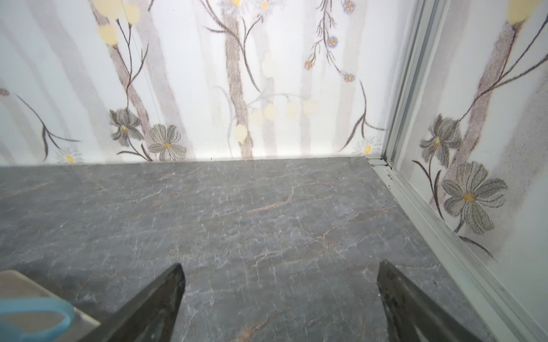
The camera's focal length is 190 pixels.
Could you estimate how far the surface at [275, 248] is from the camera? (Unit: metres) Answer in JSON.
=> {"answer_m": 0.279}
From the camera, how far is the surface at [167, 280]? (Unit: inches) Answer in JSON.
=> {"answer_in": 3.3}
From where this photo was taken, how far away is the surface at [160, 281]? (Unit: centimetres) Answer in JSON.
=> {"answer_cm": 8.1}
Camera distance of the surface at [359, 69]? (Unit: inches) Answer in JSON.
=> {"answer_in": 16.5}
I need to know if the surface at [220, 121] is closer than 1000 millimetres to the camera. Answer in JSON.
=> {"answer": true}
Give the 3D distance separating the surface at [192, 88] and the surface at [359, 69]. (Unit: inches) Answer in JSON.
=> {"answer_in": 14.9}
